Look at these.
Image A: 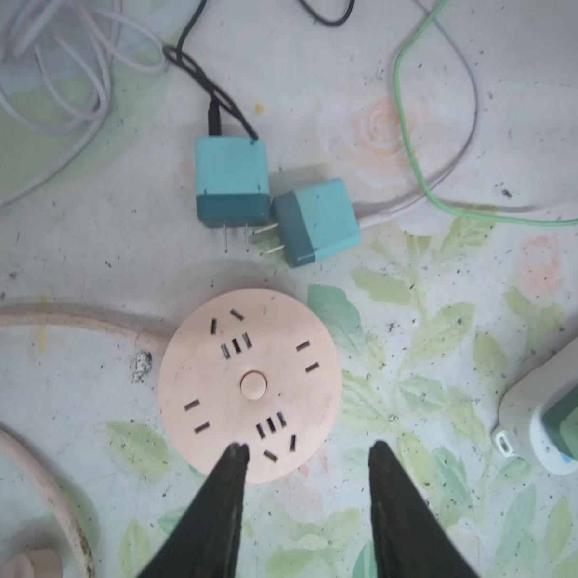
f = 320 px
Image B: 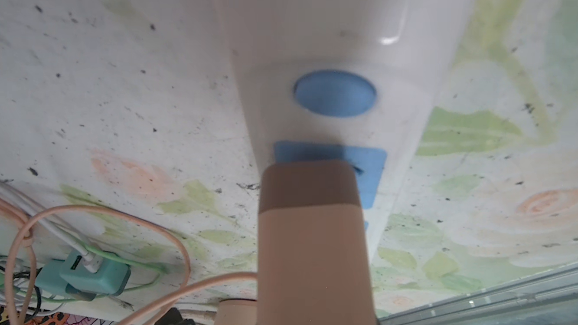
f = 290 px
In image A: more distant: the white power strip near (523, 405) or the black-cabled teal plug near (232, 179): white power strip
